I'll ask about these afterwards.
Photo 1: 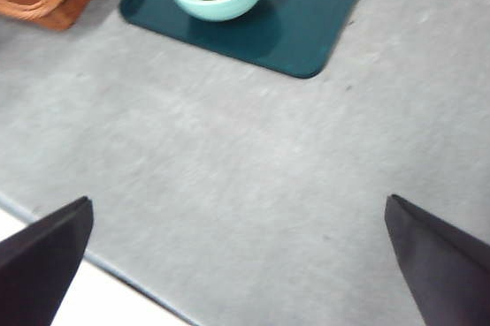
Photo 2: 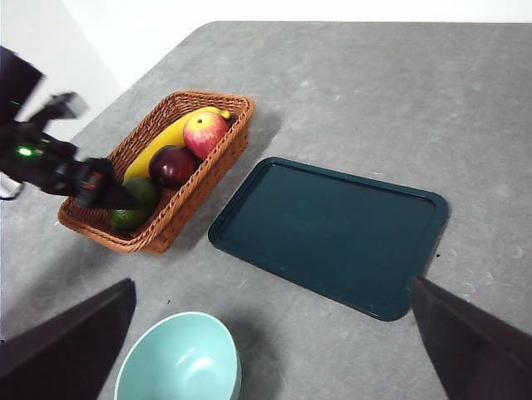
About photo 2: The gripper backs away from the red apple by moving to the right.
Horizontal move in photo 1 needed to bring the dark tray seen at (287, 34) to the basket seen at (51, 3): left.
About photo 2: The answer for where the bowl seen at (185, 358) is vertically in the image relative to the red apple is down.
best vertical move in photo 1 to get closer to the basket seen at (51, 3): up
